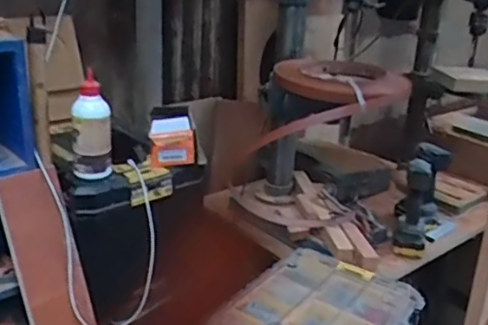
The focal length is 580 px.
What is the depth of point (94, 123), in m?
1.085
